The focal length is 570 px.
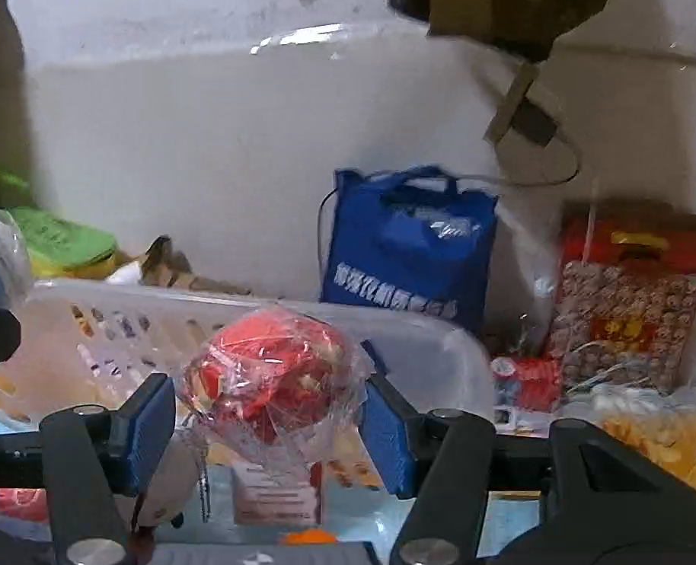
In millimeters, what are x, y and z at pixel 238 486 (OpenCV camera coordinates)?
(-56, 110, 286)

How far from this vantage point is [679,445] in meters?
0.71

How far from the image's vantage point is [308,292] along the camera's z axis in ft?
3.46

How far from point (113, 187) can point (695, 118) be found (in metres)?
1.07

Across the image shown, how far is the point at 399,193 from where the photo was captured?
2.870 feet

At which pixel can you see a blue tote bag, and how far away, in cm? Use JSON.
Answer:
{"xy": [407, 247], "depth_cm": 79.3}

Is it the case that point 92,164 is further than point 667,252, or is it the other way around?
point 92,164

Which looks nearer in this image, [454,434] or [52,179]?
[454,434]

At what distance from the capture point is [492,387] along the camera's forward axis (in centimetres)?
23.4

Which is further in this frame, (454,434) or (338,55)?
(338,55)

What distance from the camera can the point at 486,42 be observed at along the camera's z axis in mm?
663

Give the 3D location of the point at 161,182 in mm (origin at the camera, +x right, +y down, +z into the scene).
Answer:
(-352, -189, 1021)

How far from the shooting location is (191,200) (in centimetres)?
102.4

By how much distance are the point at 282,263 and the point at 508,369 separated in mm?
447

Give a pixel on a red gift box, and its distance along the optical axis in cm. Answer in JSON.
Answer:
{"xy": [628, 292], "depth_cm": 85.3}

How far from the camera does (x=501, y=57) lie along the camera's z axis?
803mm

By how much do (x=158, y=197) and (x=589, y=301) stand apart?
80.3cm

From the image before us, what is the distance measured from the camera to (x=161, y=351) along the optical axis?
0.32m

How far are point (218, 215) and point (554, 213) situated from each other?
0.60m
